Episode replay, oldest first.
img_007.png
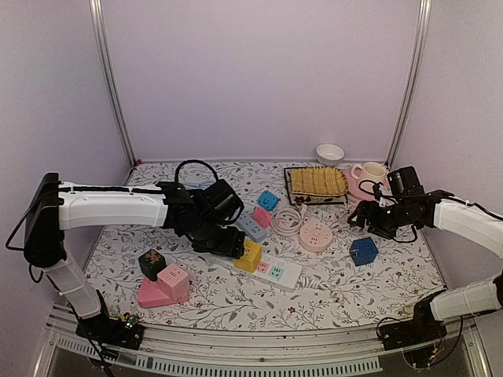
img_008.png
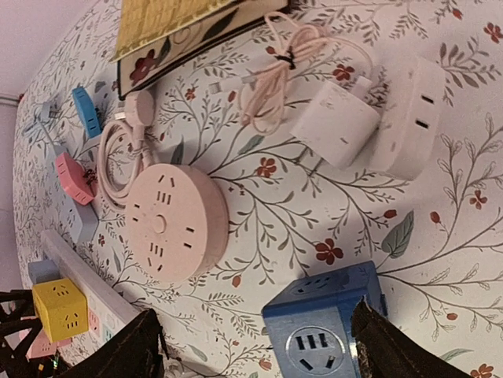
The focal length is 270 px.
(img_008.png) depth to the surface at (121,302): 26.8 cm.
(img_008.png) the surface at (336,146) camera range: 14.9 cm.
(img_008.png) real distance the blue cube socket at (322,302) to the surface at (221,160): 13.8 cm.
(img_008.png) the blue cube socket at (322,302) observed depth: 12.0 cm.
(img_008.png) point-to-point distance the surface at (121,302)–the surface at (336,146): 28.2 cm.
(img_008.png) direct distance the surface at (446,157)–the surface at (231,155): 15.9 cm.
